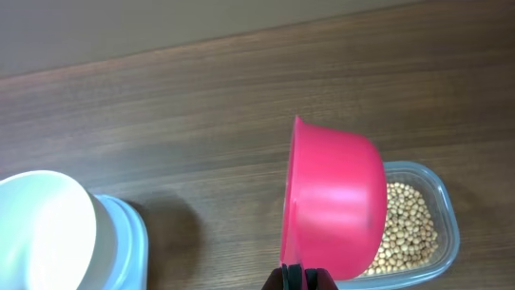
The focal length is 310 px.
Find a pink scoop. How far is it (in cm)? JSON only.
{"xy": [334, 213], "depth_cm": 13.4}
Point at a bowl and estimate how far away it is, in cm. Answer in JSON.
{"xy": [409, 172], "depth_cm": 32.2}
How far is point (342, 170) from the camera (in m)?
0.142
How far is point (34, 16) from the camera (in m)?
0.431
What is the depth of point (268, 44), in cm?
49.2
